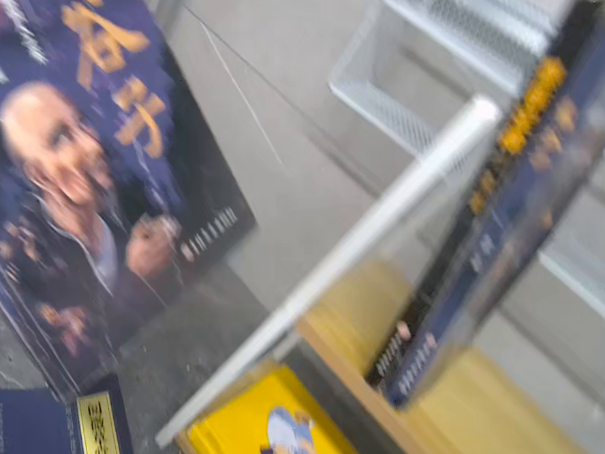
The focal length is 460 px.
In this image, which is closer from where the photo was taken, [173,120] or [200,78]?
[173,120]

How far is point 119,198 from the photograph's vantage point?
214 mm

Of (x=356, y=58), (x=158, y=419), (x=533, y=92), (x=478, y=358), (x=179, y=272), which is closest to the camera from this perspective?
(x=179, y=272)

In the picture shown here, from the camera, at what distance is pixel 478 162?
11.63 inches

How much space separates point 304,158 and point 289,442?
15.26 inches

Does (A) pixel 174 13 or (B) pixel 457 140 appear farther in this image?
(A) pixel 174 13

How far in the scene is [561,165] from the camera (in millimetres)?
295

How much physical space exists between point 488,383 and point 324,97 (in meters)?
0.399

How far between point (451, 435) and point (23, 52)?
0.344 metres

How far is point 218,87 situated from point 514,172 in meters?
0.562

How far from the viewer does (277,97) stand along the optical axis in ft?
2.377

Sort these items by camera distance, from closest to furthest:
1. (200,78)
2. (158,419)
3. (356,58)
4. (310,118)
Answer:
(158,419), (356,58), (310,118), (200,78)

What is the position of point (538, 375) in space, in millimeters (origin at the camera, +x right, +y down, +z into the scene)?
(246, 162, 618)

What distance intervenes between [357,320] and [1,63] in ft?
0.991

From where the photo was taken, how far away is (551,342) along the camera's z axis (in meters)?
0.611

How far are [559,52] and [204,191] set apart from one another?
6.74 inches

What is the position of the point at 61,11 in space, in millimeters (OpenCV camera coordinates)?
(-110, -96, 205)

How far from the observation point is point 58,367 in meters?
0.177

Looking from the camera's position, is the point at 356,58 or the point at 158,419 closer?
the point at 158,419

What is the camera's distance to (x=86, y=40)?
213mm

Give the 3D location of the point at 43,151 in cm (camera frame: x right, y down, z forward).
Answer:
(-11.3, -3.4, 18.6)

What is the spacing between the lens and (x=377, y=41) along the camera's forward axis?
0.587 m

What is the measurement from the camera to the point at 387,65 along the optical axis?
2.149ft
